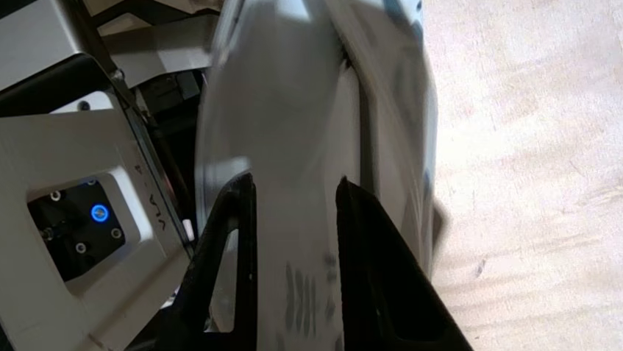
The surface at (x=122, y=134) and the surface at (x=563, y=179): which is further from the camera? surface at (x=122, y=134)
Can you tell how far the surface at (x=123, y=212) is from the camera, in cm? 38
Quick one: depth of the surface at (x=612, y=8), in cm? 24
Does the surface at (x=564, y=330) fall at a range of less than 60 cm from the camera? (yes/no) Yes
What depth does the camera see the surface at (x=588, y=238) at, in cm? 25
What distance separates the surface at (x=564, y=330) from the surface at (x=563, y=179), in cm? 8
At what distance from the camera does the surface at (x=123, y=102) appear, in cm? 42
How much distance lies between the surface at (x=612, y=8) and the surface at (x=123, y=102), point to point, in cm? 36
